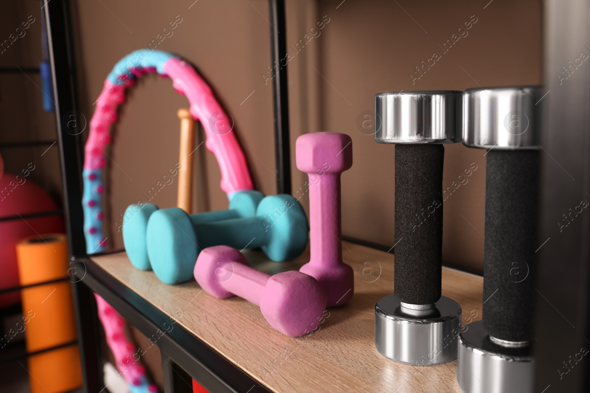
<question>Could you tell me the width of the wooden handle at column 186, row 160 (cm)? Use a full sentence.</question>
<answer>The real-world width of the wooden handle at column 186, row 160 is close to 2.0 centimetres.</answer>
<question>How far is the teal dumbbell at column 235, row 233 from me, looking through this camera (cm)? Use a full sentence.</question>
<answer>Seen from the camera, the teal dumbbell at column 235, row 233 lies at a depth of 67.8 centimetres.</answer>
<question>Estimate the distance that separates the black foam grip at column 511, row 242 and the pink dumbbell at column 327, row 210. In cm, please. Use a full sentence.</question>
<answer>The distance from the black foam grip at column 511, row 242 to the pink dumbbell at column 327, row 210 is 17.9 centimetres.</answer>
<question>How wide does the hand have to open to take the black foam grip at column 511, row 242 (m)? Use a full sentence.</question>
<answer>The breadth of the black foam grip at column 511, row 242 is about 0.035 metres.</answer>
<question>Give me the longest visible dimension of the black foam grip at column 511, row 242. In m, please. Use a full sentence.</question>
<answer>Judging from the image, the black foam grip at column 511, row 242 is about 0.126 metres long.</answer>
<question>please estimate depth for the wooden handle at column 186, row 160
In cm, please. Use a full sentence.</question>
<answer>From the viewpoint of this photo, the wooden handle at column 186, row 160 is 100.4 centimetres away.</answer>
